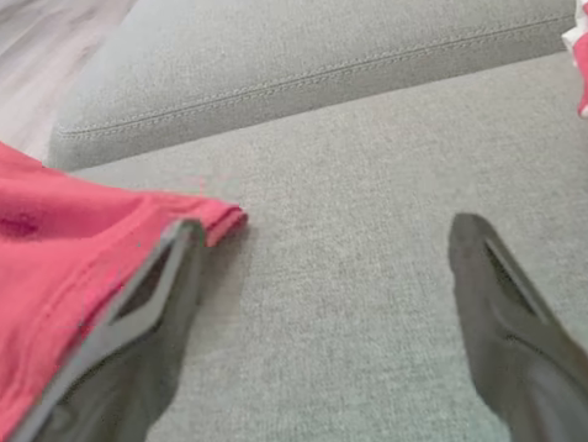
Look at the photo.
How far is point (125, 42) from point (396, 78) (centimeters)? Return JSON.
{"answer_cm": 30.0}

i need the depth for point (125, 42)
I need it in centimeters. Return JSON.
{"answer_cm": 61.7}

Could you estimate how far point (396, 78) is from the camera (centimeters)? Return JSON.
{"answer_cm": 47.1}

When you look at this picture and think about how far things are from the camera, which would you say is nearer, point (414, 354) or point (259, 131)? Return JSON.
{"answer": "point (414, 354)"}

Which of these is closer to the viewer: point (571, 298) or point (105, 104)? Return JSON.
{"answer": "point (571, 298)"}

How far does point (411, 89) lie from the point of view of this shot (centimeters)? Return JSON.
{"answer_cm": 35.0}

Measure how far point (259, 131) and point (411, 89) are from each other. I need it in centimeters. Return JSON.
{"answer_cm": 9.2}

